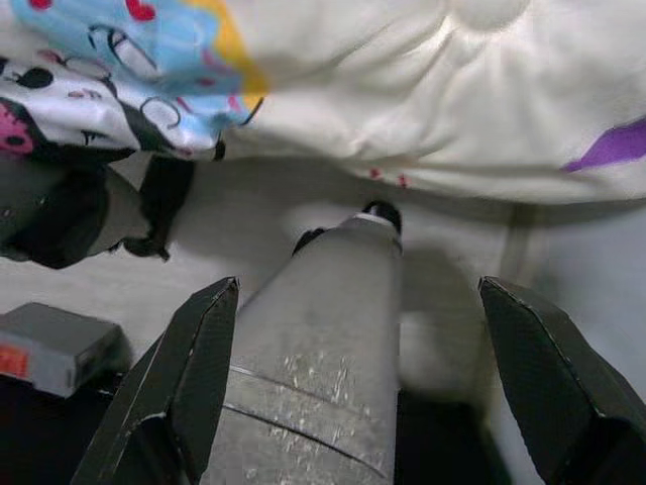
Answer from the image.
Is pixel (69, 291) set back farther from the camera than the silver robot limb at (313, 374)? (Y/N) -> Y
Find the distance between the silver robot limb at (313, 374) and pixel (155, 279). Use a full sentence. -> The segment joining the silver robot limb at (313, 374) and pixel (155, 279) has a length of 601 millimetres.
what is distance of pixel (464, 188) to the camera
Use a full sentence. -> The z-distance from the camera to pixel (464, 188) is 288 millimetres.
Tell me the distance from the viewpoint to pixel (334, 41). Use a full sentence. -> The depth at pixel (334, 41) is 193 millimetres.
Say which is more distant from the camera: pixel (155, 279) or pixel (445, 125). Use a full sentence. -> Between pixel (155, 279) and pixel (445, 125), the greater distance from the camera belongs to pixel (155, 279).
